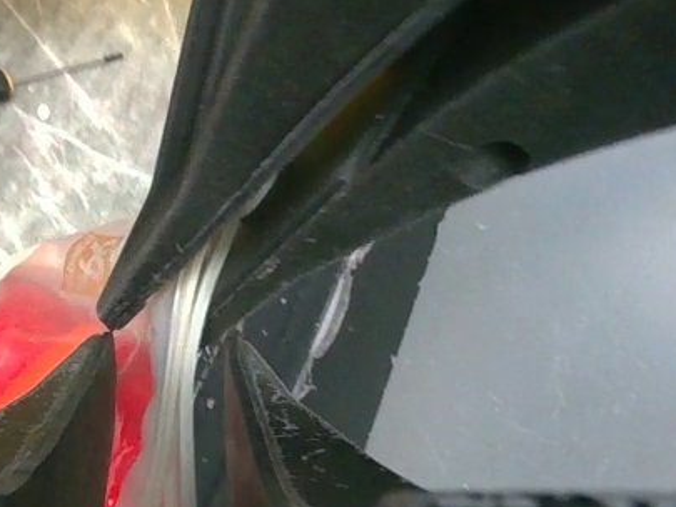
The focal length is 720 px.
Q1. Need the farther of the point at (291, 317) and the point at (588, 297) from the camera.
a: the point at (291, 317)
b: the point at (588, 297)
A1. b

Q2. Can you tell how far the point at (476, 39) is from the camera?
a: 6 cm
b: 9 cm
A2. b

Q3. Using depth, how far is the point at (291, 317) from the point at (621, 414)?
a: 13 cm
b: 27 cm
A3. b

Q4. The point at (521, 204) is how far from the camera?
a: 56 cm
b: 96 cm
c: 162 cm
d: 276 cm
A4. a

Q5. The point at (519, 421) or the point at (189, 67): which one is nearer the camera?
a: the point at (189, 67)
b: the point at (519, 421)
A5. a

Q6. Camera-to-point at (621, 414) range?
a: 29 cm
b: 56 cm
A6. b

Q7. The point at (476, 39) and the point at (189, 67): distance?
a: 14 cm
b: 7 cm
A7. b

